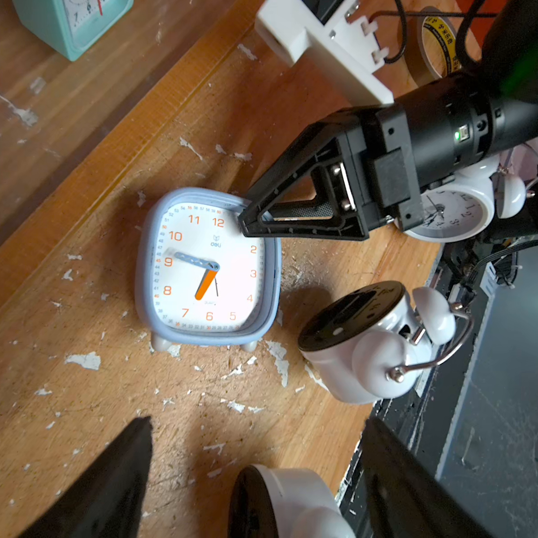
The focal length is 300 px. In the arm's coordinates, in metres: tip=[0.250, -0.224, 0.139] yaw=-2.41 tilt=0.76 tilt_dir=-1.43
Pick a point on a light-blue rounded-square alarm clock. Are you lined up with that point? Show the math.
Light-blue rounded-square alarm clock: pixel (208, 277)
Going straight down, the gripper lands at: (167, 366)
Error right in the image ≈ 0.016 m
Error up in the image ≈ 0.054 m
Image right, in the arm's axes = (cos(yaw), sin(yaw)) = (cos(-2.41), sin(-2.41)) = (-0.744, -0.668)
Image up, in the arm's axes = (-sin(yaw), cos(yaw)) = (0.668, -0.744)
Move = error right × image right + error up × image up = 0.016 × (-0.744, -0.668) + 0.054 × (0.668, -0.744) = (0.024, -0.051) m
New position = tip + move = (0.250, -0.224) + (0.024, -0.051) = (0.274, -0.275) m
Distance to move = √(0.024² + (-0.051)²) = 0.056 m
Lined up (within 0.02 m)? 0.056 ≥ 0.02, so no
